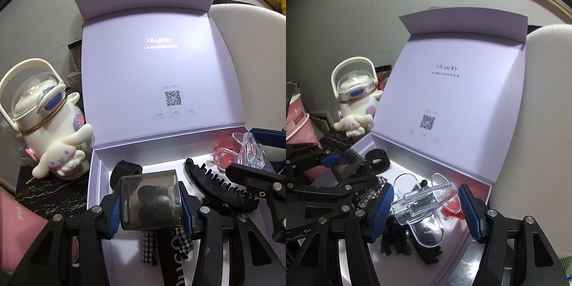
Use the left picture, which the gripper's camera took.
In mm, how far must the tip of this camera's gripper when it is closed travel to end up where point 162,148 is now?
62

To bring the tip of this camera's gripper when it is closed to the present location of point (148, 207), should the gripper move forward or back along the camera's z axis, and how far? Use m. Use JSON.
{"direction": "back", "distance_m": 0.043}

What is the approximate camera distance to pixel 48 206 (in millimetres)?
173

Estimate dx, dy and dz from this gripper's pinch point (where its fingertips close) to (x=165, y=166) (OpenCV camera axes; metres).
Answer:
(0.028, -0.006, 0.067)

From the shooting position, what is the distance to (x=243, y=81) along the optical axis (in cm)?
14.8

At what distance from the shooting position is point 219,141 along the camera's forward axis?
0.592 feet

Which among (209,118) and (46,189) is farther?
(46,189)

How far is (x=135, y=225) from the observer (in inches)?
3.22

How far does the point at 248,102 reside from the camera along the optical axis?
0.498 feet

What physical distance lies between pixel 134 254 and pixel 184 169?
13.8cm

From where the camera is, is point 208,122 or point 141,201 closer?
point 141,201

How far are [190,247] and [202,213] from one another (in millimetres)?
80

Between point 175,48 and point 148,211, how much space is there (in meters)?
0.193

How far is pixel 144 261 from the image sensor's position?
0.341ft

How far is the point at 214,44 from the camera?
0.145 metres

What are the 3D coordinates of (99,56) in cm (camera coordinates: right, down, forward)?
(-6.0, -11.8, 15.0)

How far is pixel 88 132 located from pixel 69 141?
0.083 feet

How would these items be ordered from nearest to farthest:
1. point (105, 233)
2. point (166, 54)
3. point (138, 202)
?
1. point (105, 233)
2. point (138, 202)
3. point (166, 54)

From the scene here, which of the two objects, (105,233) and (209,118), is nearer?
(105,233)

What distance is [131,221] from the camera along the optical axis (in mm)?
83

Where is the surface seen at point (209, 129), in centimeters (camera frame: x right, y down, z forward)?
(8.7, -1.9, 16.2)

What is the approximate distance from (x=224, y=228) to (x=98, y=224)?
76 millimetres

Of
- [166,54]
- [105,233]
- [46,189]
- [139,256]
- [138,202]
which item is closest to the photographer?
[105,233]

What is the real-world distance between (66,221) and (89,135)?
0.331ft

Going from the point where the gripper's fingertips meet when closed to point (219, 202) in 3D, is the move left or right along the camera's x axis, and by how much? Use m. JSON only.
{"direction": "right", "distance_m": 0.087}

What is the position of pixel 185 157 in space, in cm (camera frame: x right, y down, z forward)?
(6.6, 2.2, 19.8)

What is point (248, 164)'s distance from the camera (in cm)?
9.1
